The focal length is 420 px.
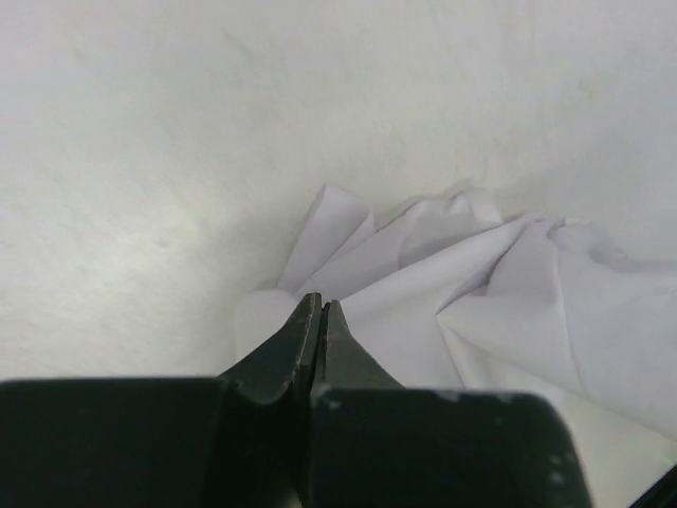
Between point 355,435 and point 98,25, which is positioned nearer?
point 355,435

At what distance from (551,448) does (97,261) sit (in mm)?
263

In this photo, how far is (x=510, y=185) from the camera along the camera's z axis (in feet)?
1.011

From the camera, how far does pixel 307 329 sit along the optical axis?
10.8 cm

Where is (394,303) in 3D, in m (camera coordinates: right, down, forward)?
(0.038, 0.029, 0.277)

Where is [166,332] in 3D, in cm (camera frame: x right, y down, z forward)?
(-10.4, 4.5, 25.3)

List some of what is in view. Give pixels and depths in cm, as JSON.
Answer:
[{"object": "white cloth", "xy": [476, 307], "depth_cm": 27.7}]

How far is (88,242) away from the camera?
241mm

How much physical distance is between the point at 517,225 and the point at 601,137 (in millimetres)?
116

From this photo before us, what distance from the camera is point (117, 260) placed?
245mm

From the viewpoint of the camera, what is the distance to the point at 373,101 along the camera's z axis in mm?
281

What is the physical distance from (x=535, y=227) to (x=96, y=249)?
28.6 centimetres

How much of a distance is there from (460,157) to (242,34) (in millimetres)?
167

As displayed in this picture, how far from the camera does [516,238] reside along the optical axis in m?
0.293

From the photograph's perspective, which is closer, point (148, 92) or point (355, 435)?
point (355, 435)

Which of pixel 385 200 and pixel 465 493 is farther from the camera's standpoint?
pixel 385 200

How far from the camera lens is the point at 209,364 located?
0.852 feet

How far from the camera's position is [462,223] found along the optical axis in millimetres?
292
